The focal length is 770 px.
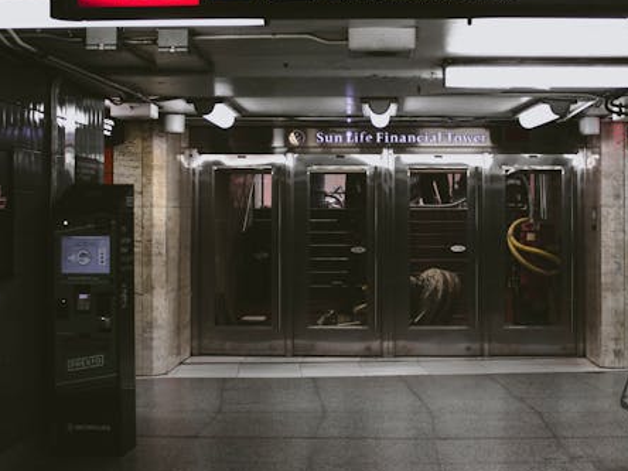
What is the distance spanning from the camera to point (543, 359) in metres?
9.28

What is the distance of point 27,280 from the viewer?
19.3ft

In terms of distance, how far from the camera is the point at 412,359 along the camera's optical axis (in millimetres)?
9452

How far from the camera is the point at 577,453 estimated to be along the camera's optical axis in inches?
218

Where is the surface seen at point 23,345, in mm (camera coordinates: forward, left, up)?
(5836, 2073, -786)

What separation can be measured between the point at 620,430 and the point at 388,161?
14.9 feet

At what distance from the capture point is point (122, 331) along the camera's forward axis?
5975mm

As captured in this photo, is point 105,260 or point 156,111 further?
point 156,111

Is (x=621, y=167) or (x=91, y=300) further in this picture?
(x=621, y=167)

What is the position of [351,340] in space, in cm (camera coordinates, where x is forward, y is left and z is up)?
(967, -48, -130)

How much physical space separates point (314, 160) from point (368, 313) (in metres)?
2.03

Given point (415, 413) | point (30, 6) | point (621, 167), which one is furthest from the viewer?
point (621, 167)

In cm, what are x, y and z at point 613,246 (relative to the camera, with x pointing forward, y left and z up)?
(871, -349, -14)

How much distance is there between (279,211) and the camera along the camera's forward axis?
973 cm

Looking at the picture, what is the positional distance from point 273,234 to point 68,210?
4.03 m

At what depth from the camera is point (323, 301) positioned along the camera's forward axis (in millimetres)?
9778

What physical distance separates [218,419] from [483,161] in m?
4.65

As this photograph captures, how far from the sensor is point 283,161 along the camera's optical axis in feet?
31.8

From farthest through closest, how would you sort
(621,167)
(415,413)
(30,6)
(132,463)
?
1. (621,167)
2. (415,413)
3. (132,463)
4. (30,6)

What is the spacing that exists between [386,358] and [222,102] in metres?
3.79

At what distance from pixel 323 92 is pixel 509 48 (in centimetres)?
233

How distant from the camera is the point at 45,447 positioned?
6096 millimetres

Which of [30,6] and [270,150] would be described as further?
[270,150]
